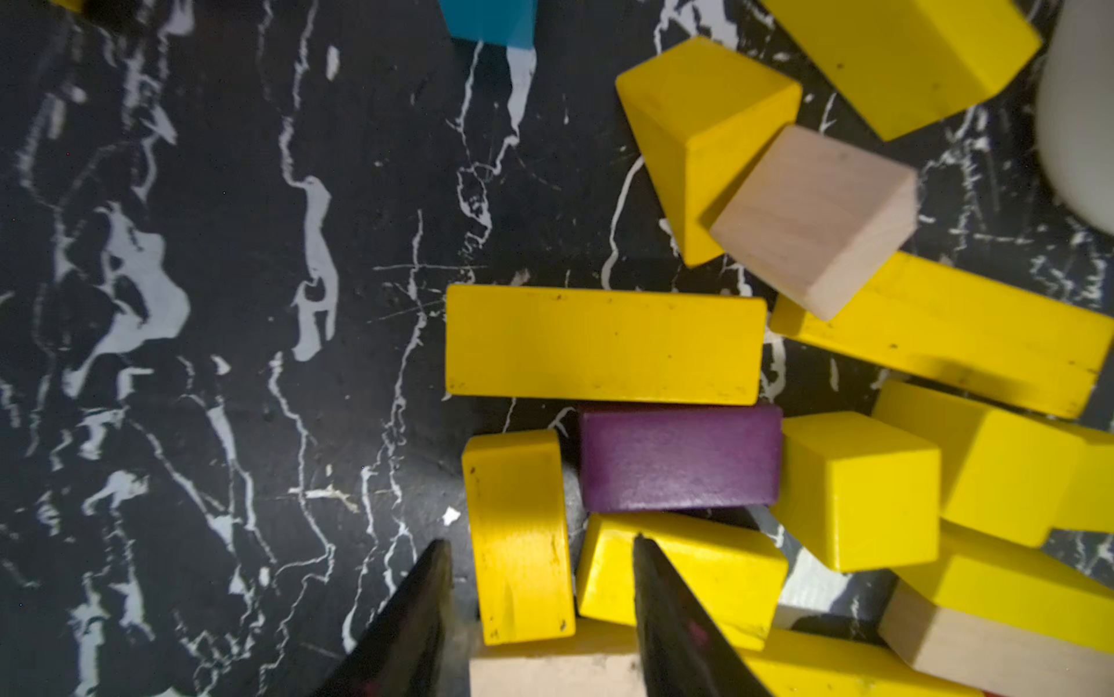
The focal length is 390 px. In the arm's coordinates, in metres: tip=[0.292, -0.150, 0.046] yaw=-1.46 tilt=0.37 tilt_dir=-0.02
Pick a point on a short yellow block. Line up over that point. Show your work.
Short yellow block: pixel (518, 530)
Going straight down, the gripper lands at: (542, 514)
Gap right in the picture: about -0.007 m
Gap up in the picture: about -0.004 m
Picture right, in the arm's axes = (cos(yaw), sin(yaw)) = (cos(-1.46), sin(-1.46)) = (0.111, -0.994)
Picture up, in the arm's axes = (-sin(yaw), cos(yaw)) = (0.994, 0.111)
Move = gap right * picture right + gap up * picture up = -0.007 * (0.111, -0.994) + (-0.004) * (0.994, 0.111) = (-0.005, 0.007) m
Target = tip + move = (0.292, -0.150) + (-0.005, 0.007) = (0.287, -0.143) m
Length of the move = sqrt((-0.005)^2 + 0.007^2) = 0.009 m
Lined up before the move (within 0.02 m)? 0.009 < 0.02, so yes
